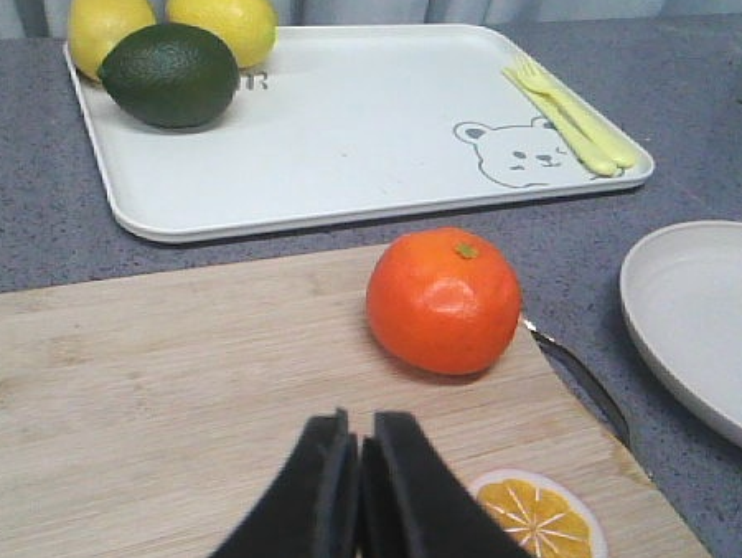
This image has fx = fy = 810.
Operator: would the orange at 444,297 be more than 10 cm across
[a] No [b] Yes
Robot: a
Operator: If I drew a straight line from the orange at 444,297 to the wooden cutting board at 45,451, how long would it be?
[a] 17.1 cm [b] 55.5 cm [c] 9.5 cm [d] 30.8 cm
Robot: a
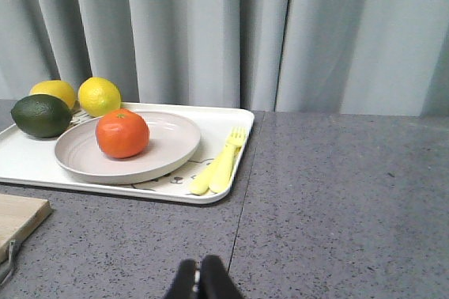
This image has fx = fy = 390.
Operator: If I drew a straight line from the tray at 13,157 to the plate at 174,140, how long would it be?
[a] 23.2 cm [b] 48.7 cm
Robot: a
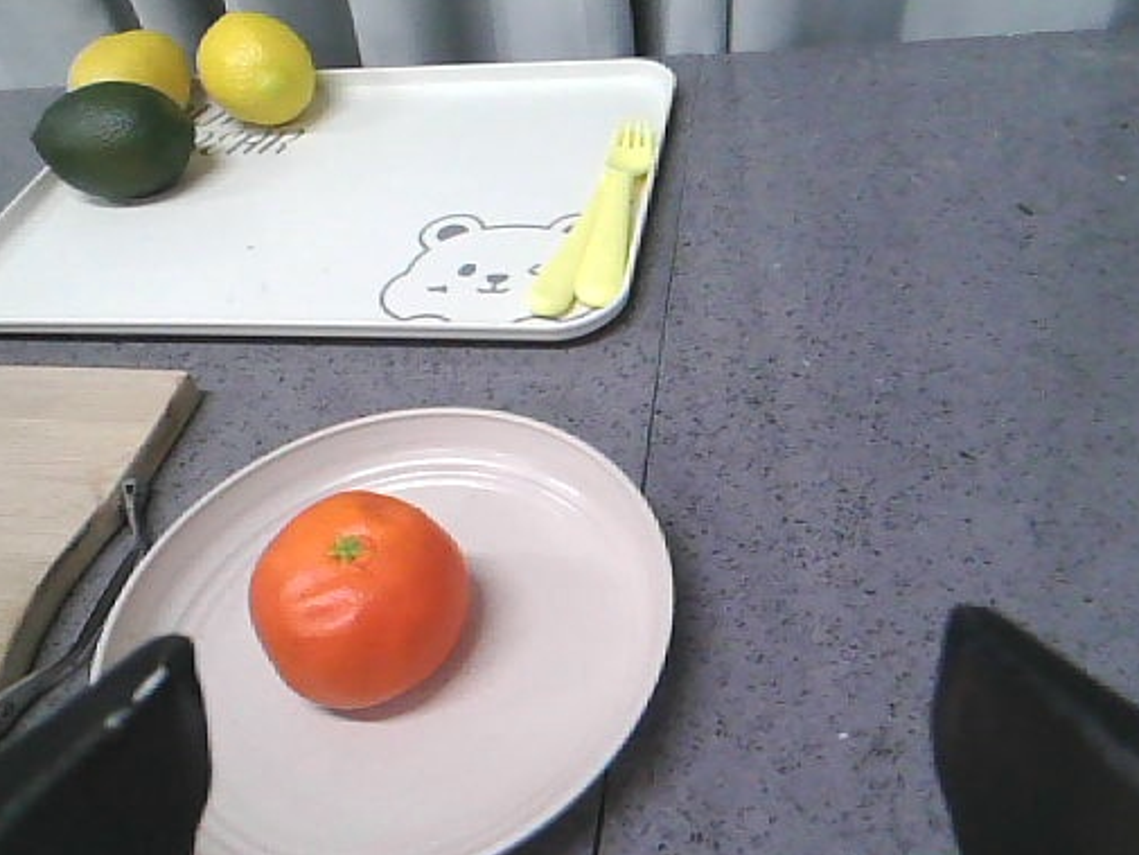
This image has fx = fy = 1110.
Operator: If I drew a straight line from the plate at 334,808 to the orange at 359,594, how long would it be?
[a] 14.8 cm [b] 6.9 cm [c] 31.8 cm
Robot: b
